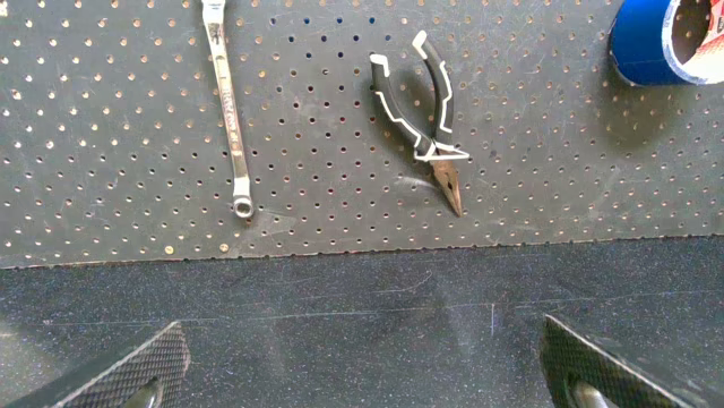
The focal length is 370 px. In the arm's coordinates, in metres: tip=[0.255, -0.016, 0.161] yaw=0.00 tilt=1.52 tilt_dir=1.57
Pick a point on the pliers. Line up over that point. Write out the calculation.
Pliers: at (442, 98)
Where the gripper would land: below the picture
Error right in the picture ~ 0.055 m
Error up in the picture ~ 0.236 m
Picture right, in the arm's axes = (cos(yaw), sin(yaw)) = (cos(0.00), sin(0.00)) = (1.000, 0.000)
Picture up, in the arm's axes = (-sin(yaw), cos(yaw)) = (0.000, 1.000)
Move = error right * picture right + error up * picture up = 0.055 * (1.000, 0.000) + 0.236 * (0.000, 1.000) = (0.055, 0.236) m
New position = tip + move = (0.255, -0.016) + (0.055, 0.236) = (0.310, 0.220) m
Length of the move = sqrt(0.055**2 + 0.236**2) = 0.242 m
Already lined up (within 0.02 m)? 0.242 >= 0.02, so no
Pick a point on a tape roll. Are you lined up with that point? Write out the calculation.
Tape roll: at (668, 40)
Where the gripper would land: below the picture
Error right in the picture ~ 0.215 m
Error up in the picture ~ 0.242 m
Picture right, in the arm's axes = (cos(yaw), sin(yaw)) = (cos(0.00), sin(0.00)) = (1.000, 0.000)
Picture up, in the arm's axes = (-sin(yaw), cos(yaw)) = (0.000, 1.000)
Move = error right * picture right + error up * picture up = 0.215 * (1.000, 0.000) + 0.242 * (0.000, 1.000) = (0.215, 0.242) m
New position = tip + move = (0.255, -0.016) + (0.215, 0.242) = (0.470, 0.226) m
Length of the move = sqrt(0.215**2 + 0.242**2) = 0.324 m
Lined up (within 0.02 m)? 0.324 >= 0.02, so no
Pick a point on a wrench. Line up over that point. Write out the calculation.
Wrench: at (227, 108)
Where the gripper would land: below the picture
Error right in the picture ~ -0.119 m
Error up in the picture ~ 0.224 m
Picture right, in the arm's axes = (cos(yaw), sin(yaw)) = (cos(0.00), sin(0.00)) = (1.000, 0.000)
Picture up, in the arm's axes = (-sin(yaw), cos(yaw)) = (0.000, 1.000)
Move = error right * picture right + error up * picture up = -0.119 * (1.000, 0.000) + 0.224 * (0.000, 1.000) = (-0.119, 0.224) m
New position = tip + move = (0.255, -0.016) + (-0.119, 0.224) = (0.136, 0.208) m
Length of the move = sqrt((-0.119)**2 + 0.224**2) = 0.254 m
Already lined up (within 0.02 m)? 0.254 >= 0.02, so no
